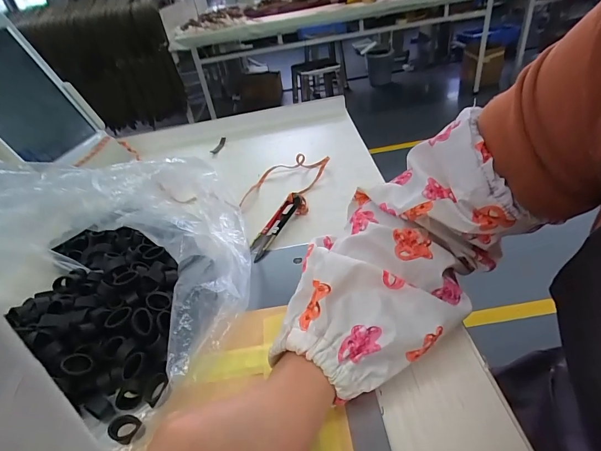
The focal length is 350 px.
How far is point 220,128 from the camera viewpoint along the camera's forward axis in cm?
63.3

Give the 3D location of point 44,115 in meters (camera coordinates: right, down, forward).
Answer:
(-0.362, -0.155, 0.499)

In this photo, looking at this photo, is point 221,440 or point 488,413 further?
point 488,413

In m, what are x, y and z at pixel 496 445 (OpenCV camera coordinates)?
(0.113, 0.127, 0.204)

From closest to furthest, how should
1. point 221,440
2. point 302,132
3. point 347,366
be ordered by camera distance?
point 221,440 < point 347,366 < point 302,132

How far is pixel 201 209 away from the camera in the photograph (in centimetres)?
37.0

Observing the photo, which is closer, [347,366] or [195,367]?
[347,366]

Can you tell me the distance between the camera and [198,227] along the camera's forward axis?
33.8 centimetres

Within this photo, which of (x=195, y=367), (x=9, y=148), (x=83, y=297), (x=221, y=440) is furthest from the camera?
(x=9, y=148)

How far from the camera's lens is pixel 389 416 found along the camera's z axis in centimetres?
22.6

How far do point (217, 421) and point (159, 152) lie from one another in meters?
0.55

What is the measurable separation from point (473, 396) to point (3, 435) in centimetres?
24.4

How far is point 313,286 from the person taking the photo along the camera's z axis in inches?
9.14

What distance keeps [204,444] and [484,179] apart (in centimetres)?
21.5

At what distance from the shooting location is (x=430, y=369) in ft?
0.81

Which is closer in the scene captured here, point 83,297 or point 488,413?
point 488,413

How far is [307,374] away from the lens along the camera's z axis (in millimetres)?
198

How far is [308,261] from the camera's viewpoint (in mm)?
243

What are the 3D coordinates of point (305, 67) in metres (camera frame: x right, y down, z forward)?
(0.035, -1.118, 2.506)

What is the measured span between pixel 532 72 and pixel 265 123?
1.564ft

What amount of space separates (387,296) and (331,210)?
0.670 feet

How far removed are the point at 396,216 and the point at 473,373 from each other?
11.9 centimetres

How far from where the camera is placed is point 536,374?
1.236 feet
